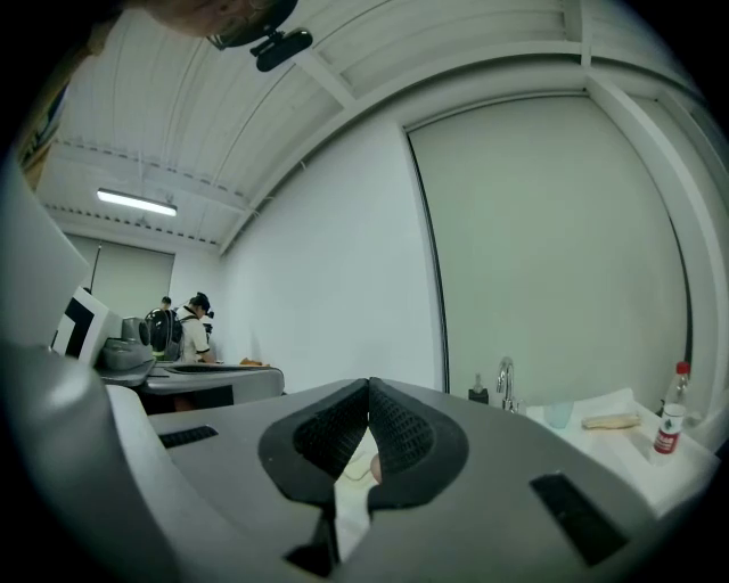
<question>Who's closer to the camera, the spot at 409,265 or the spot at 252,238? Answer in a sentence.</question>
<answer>The spot at 409,265 is closer to the camera.</answer>
